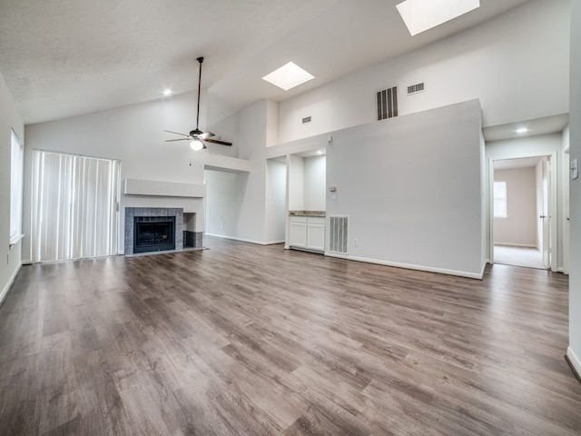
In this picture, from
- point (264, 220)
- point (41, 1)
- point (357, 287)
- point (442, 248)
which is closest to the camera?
point (41, 1)

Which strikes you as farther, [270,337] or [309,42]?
[309,42]

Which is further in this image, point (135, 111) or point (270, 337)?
point (135, 111)

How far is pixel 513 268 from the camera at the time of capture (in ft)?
14.9

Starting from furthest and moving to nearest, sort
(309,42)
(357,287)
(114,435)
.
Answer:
(309,42), (357,287), (114,435)

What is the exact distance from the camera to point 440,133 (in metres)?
4.09

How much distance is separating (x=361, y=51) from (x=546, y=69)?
3.12 meters

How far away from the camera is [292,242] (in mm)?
6559

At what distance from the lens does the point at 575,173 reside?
5.35 ft

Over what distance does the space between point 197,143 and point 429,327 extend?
16.2ft

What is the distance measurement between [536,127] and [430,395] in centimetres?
523

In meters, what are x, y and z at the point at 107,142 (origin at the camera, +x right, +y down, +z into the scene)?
(-3.89, -1.61, 5.09)

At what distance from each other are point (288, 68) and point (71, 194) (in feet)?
19.0

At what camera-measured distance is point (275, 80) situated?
21.4ft

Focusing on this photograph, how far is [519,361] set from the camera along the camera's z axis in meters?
1.69

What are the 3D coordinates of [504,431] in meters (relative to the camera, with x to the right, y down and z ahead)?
(1.02, 1.01, 1.14)

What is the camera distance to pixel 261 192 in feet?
24.0

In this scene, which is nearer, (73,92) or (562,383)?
(562,383)

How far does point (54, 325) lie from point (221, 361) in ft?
5.66

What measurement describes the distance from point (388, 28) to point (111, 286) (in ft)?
20.5

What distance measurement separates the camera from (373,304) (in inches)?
107

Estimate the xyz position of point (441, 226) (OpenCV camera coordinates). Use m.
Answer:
(2.57, 0.15, 4.06)

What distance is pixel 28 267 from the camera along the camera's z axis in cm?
416
